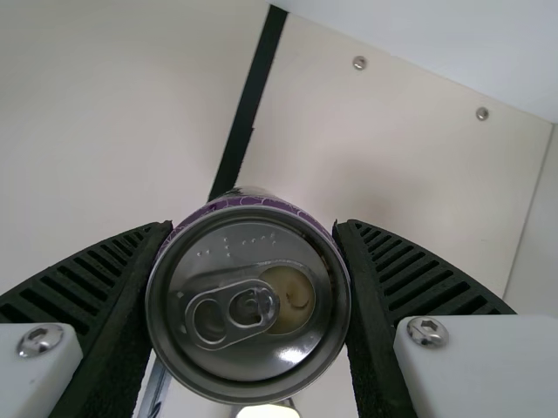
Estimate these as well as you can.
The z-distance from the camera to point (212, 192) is 30.6 cm.
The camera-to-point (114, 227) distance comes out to 29.4 cm.
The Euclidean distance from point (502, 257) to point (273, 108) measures 28.2 cm.
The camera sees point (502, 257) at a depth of 35.6 cm.
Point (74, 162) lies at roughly 28.8 cm from the camera.
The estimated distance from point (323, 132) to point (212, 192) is 11.8 cm.
